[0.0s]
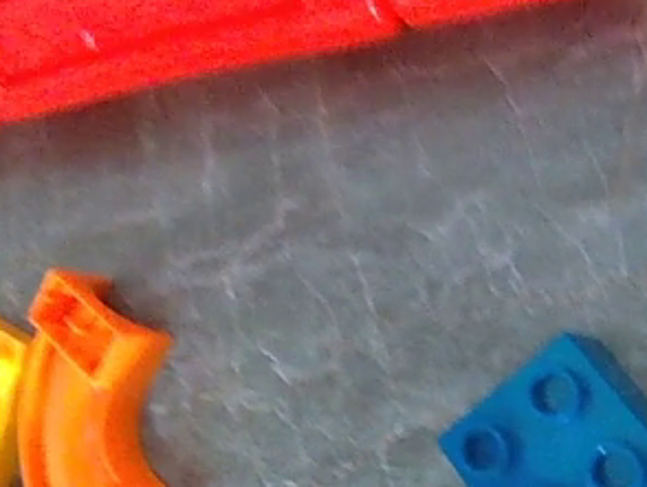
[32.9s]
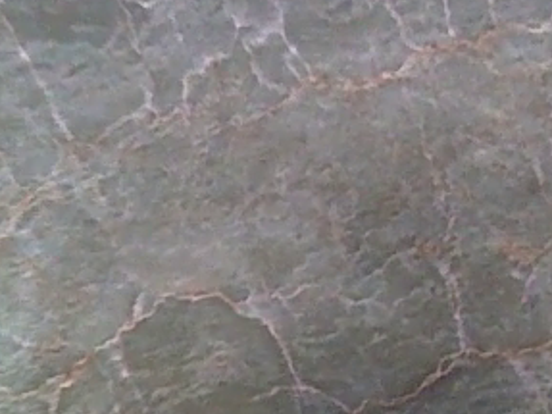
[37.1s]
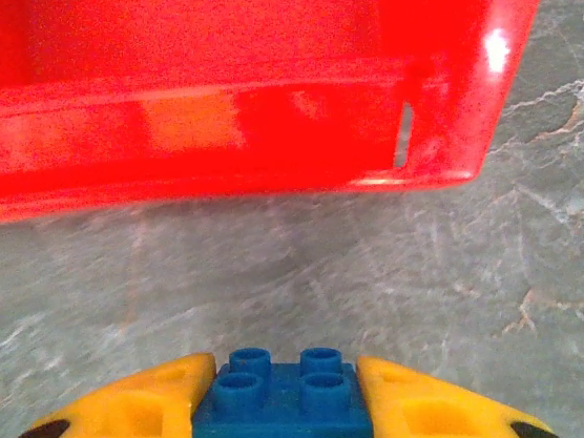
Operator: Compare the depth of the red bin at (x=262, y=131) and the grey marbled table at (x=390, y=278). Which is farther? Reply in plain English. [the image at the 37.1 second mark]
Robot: Of the red bin at (x=262, y=131) and the grey marbled table at (x=390, y=278), the one farther from the camera is the grey marbled table.
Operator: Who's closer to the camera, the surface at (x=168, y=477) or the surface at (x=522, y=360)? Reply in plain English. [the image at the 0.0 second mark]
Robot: In the comparison between the surface at (x=168, y=477) and the surface at (x=522, y=360), the closer to the camera is the surface at (x=522, y=360).
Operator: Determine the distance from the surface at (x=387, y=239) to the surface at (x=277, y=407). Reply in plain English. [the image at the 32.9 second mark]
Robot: Measured in 3D, the distance from the surface at (x=387, y=239) to the surface at (x=277, y=407) is 2.7 centimeters.
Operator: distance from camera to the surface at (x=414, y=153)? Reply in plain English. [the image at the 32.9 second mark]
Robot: Relative to the camera, the surface at (x=414, y=153) sits at a depth of 10.0 centimeters.
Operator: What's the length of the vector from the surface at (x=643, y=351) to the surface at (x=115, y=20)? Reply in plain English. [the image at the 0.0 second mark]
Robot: The distance from the surface at (x=643, y=351) to the surface at (x=115, y=20) is 12.9 centimeters.
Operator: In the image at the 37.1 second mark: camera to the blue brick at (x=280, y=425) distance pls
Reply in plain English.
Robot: The camera is separated from the blue brick at (x=280, y=425) by 6.1 centimeters.
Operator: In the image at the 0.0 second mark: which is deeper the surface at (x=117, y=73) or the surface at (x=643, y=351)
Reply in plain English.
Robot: From the camera's viewpoint, the farther of the surface at (x=117, y=73) and the surface at (x=643, y=351) is the surface at (x=117, y=73).
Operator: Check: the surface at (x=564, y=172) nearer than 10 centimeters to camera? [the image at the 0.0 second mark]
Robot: No.
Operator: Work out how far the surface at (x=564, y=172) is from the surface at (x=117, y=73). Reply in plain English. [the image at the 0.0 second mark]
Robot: The surface at (x=564, y=172) and the surface at (x=117, y=73) sit about 10.1 centimeters from each other.
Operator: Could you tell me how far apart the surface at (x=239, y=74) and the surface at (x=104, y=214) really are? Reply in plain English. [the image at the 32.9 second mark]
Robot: A string stretched from the surface at (x=239, y=74) to the surface at (x=104, y=214) would measure 2.7 centimeters.
